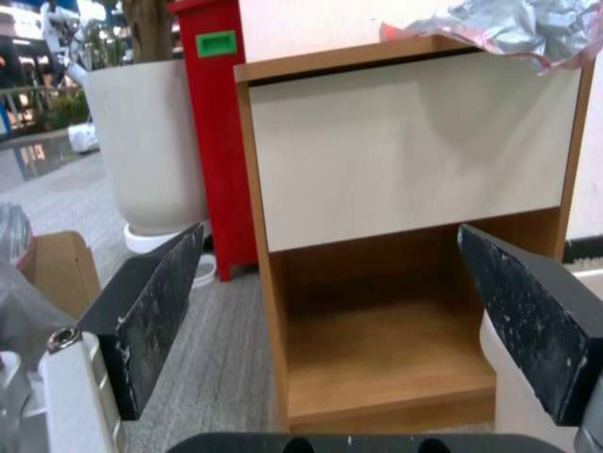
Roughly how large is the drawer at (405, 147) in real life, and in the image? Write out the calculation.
Real size: about 35.5 cm
Edges: (259, 169), (572, 122)
Size in pixels = sqrt((572 - 259)^2 + (169 - 122)^2) = 317 px
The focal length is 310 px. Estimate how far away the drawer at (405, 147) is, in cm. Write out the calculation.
Distance = focal length * real size / size in pixels = 310 * 35.5 / 317 = 34.7 cm
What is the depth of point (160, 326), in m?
0.091
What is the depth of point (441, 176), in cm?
36.0
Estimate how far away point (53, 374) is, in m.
0.064
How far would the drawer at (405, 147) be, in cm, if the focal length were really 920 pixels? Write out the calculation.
Distance = focal length * real size / size in pixels = 920 * 35.5 / 317 = 103.0 cm
